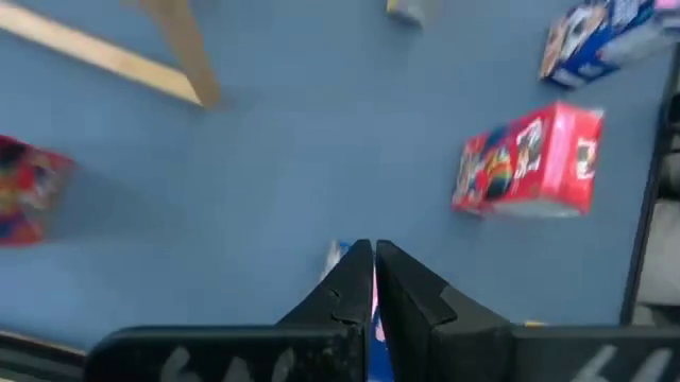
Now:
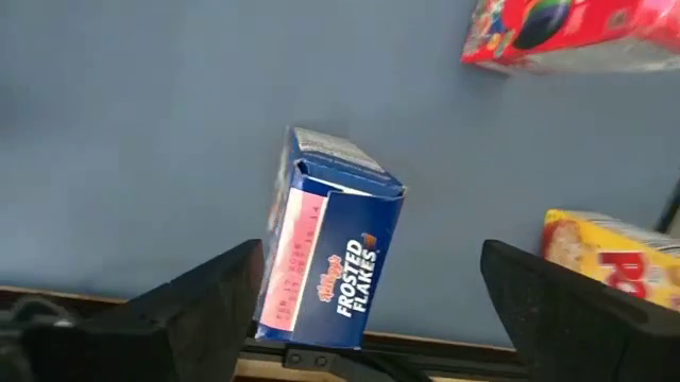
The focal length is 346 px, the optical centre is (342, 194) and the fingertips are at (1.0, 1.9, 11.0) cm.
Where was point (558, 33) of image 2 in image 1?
[507, 193]
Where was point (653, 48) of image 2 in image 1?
[558, 204]
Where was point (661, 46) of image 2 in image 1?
[562, 203]
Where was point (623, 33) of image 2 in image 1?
[538, 196]
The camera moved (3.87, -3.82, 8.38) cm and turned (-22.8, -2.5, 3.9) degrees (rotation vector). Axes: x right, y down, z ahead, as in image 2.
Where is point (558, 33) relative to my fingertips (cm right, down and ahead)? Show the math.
Same point in image 1: (507, 193)
Lens distortion: small
Corrected for the turn = (507, 193) rotated by (22.8, 2.5, -3.9) degrees = (537, 32)
Parallax in x = 537 - 558 = -21 px
Pixels from centre = 537 - 342 = 195 px
Depth = (focal length × move right - pixels from centre × move ahead) / parallax = (346 × 3.87 - 195 × 8.38) / (-21) = (1339.02 - 1634.1) / (-21) = -295.08 / (-21) = 14.1 cm
Right of the camera = (x - centre x) × depth / focal length = (558 - 342) × 14.1 / 346 = 8.8 cm
Down from the camera = (y - centre y) × depth / focal length = (33 - 194) × 14.1 / 346 = -6.6 cm
From the fingertips = (right, down, depth) - fingertips = (8.8, -6.6, 14.1) - (1.0, 1.9, 11.0) = (7.8, -8.5, 3.1) cm
Would the fingertips close on that exact spot? no
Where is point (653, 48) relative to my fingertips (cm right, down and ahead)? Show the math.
Same point in image 1: (558, 204)
Lens distortion: small
Corrected for the turn = (558, 204) rotated by (22.8, 2.5, -3.9) degrees = (594, 41)
Parallax in x = 594 - 653 = -59 px
Pixels from centre = 594 - 342 = 252 px
Depth = (focal length × move right - pixels from centre × move ahead) / parallax = (346 × 3.87 - 252 × 8.38) / (-59) = (1339.02 - 2111.76) / (-59) = -772.74 / (-59) = 13.1 cm
Right of the camera = (x - centre x) × depth / focal length = (653 - 342) × 13.1 / 346 = 11.8 cm
Down from the camera = (y - centre y) × depth / focal length = (48 - 194) × 13.1 / 346 = -5.5 cm
From the fingertips = (right, down, depth) - fingertips = (11.8, -5.5, 13.1) - (1.0, 1.9, 11.0) = (10.8, -7.4, 2.1) cm
Would the fingertips close on that exact spot? no
